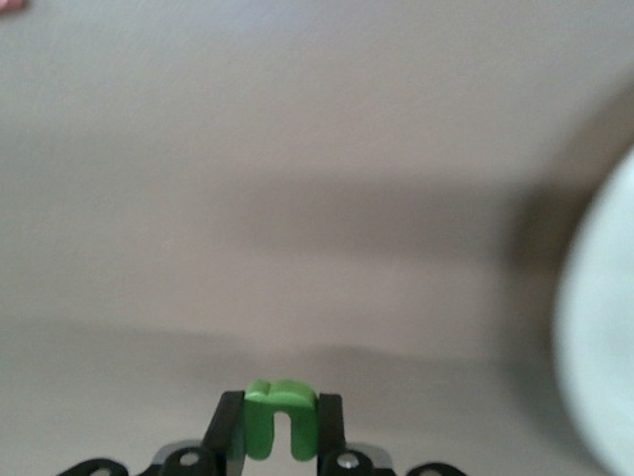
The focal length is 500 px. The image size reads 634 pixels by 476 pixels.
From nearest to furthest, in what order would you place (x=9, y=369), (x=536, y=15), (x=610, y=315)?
(x=536, y=15) → (x=610, y=315) → (x=9, y=369)

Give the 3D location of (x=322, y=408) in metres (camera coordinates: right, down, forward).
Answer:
(0.002, 0.050, 0.145)

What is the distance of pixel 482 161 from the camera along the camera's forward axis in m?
0.186

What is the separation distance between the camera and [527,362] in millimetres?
208

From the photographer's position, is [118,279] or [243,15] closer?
[243,15]

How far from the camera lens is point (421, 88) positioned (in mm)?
180

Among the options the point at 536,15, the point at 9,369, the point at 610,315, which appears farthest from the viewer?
the point at 9,369

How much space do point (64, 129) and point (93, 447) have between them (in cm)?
14.3

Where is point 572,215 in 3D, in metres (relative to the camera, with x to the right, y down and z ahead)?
(0.099, -0.009, 0.191)

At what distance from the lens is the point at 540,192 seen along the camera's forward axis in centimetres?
18.9

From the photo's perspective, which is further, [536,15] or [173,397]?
[173,397]

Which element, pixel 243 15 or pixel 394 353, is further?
pixel 394 353

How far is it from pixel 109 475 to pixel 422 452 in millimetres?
154

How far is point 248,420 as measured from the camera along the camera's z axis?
15.1cm

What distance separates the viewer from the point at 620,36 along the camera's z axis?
173 millimetres

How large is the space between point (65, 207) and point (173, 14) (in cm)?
8.5

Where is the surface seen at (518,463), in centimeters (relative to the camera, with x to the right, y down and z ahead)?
(9.2, 10.3, 22.3)

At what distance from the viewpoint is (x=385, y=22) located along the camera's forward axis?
17.4cm

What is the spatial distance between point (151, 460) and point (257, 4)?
0.199 meters

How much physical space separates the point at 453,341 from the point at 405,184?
0.070 m

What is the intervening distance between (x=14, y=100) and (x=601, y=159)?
0.220 metres

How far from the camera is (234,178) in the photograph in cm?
19.0

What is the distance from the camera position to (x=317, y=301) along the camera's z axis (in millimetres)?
203
